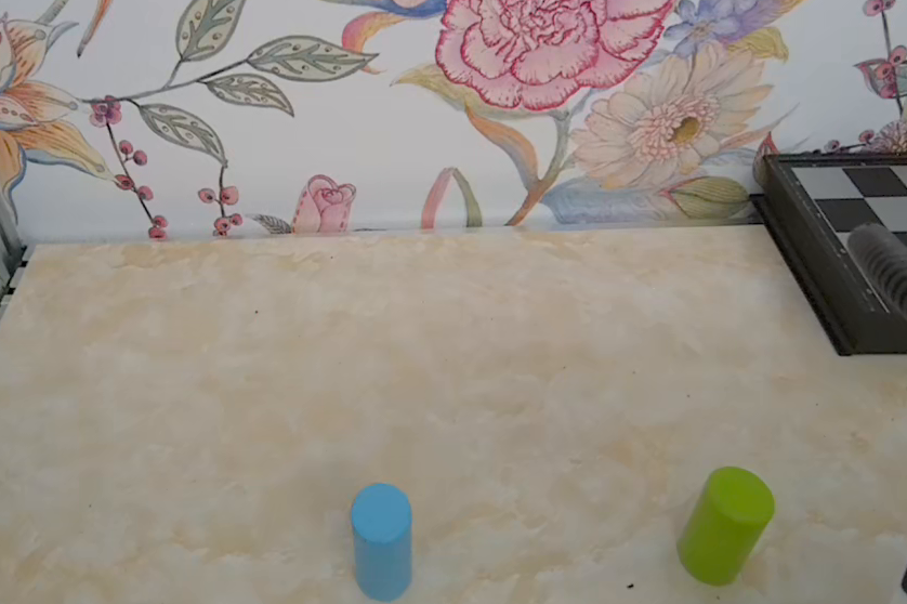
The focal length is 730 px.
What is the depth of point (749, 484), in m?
0.35
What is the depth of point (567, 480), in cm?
41.8
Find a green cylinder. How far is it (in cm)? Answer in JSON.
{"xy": [735, 507], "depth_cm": 34.0}
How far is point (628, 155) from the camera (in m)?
0.57
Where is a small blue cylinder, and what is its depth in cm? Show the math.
Position in the image: (381, 515)
Endpoints: (381, 483), (381, 601)
Apparent span = 601 − 483 = 118 px
True span ≈ 6.1 cm
Depth = focal length × true span / apparent span = 730 × 6.1 / 118 = 37.7 cm
